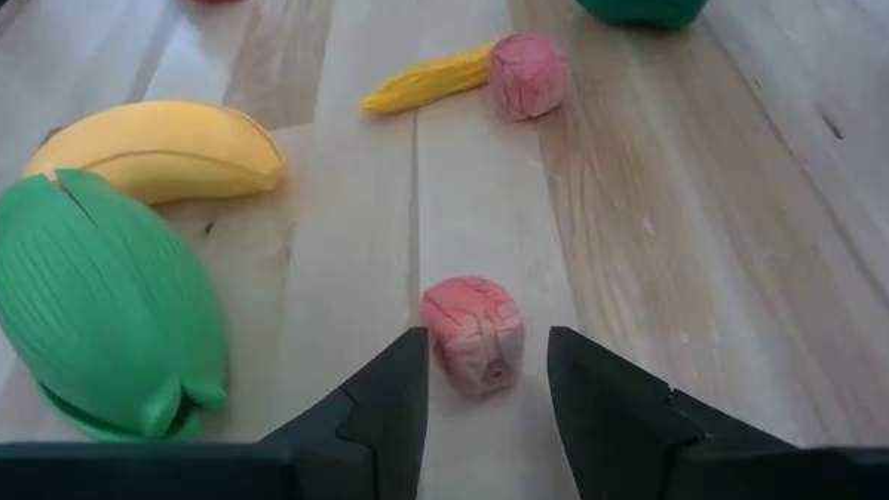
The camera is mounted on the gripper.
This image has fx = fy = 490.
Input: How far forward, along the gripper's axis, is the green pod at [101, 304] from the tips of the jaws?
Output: 6 mm.
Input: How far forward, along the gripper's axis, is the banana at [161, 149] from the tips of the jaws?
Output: 67 mm.
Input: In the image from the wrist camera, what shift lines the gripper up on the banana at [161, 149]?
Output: Left by 105 mm and up by 35 mm.
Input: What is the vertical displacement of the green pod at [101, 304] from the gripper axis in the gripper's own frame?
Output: Up by 7 mm.
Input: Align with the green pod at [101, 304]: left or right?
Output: Left.
